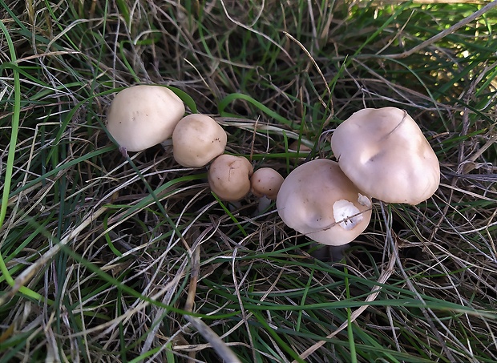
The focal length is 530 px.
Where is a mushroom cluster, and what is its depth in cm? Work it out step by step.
Position in the image: (311, 184)
Edge pixels: (107, 124), (436, 189)
Size in pixels = sqrt((436 - 107)^2 + (189 - 124)^2) = 335 px
Actual size: about 14.4 cm
Distance from the camera = focal length * actual size / size in pixels = 530 * 14.4 / 335 = 22.8 cm
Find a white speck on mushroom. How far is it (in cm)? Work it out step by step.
Position in the image: (346, 214)
Edge pixels: (336, 201), (355, 225)
Size in pixels = sqrt((355 - 336)^2 + (225 - 201)^2) = 31 px
Actual size: about 1.3 cm
Distance from the camera = focal length * actual size / size in pixels = 530 * 1.3 / 31 = 22.2 cm
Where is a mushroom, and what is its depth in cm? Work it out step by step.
Position in the image: (386, 155)
Edge pixels: (342, 123), (434, 191)
Size in pixels = sqrt((434 - 342)^2 + (191 - 123)^2) = 114 px
Actual size: about 4.6 cm
Distance from the camera = focal length * actual size / size in pixels = 530 * 4.6 / 114 = 21.4 cm
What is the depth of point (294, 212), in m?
0.23
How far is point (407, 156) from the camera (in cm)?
21.2
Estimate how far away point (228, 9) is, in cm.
33.8
